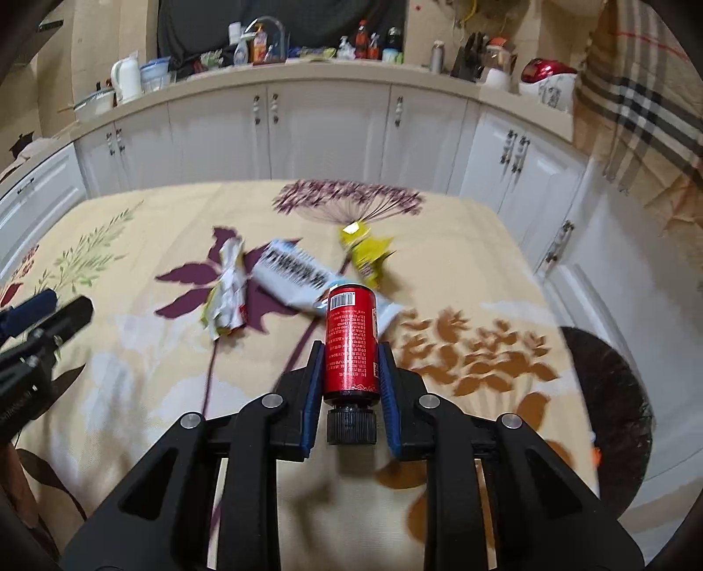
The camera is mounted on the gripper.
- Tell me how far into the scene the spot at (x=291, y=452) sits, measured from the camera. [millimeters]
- 63mm.
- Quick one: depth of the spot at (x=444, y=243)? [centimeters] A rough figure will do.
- 24cm.
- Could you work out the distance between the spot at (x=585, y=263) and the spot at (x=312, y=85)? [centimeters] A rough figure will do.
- 96cm.
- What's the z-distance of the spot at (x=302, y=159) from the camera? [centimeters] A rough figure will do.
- 96cm.
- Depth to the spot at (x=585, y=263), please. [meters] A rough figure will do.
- 0.42m.
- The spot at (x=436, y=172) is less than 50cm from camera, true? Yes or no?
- No.
